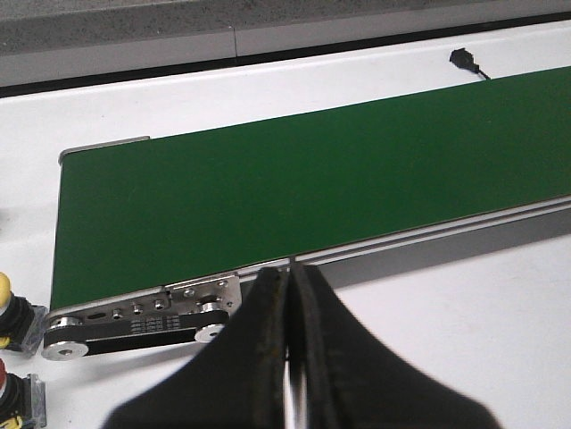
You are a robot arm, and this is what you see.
**Question:** What's the straight distance from point (370, 336) over to point (520, 66)?
A. 23.8 in
B. 13.5 in
**Answer:** A.

**Question:** How much farther than point (207, 297) is point (521, 130) from the camera?
A. 4.4 in
B. 3.1 in
C. 2.2 in
**Answer:** B.

**Question:** Can you tell how far point (267, 91) is from the camera?
A. 12.7 in
B. 21.4 in
C. 7.5 in
**Answer:** B.

**Question:** camera to point (520, 66) longer than camera to point (22, 206)?
A. Yes
B. No
**Answer:** A.

**Question:** Estimate the camera's range to point (428, 160).
A. 14.9 in
B. 29.6 in
**Answer:** A.

**Question:** Estimate the true distance between point (521, 130) and point (22, 206).
A. 11.9 in
B. 18.9 in
**Answer:** B.

**Question:** Measure how far point (428, 160) and point (207, 297) are from each other.
A. 8.5 in
B. 14.7 in
**Answer:** A.

